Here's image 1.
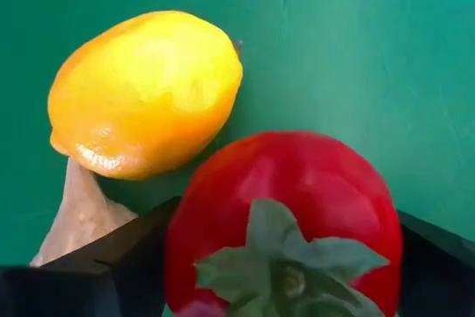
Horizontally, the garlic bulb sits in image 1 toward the left.
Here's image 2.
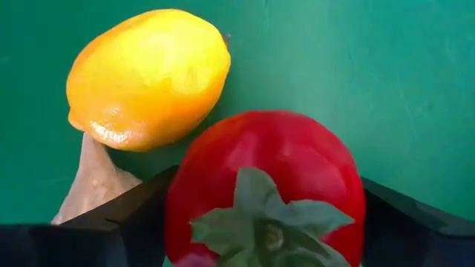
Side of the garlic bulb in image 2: left.
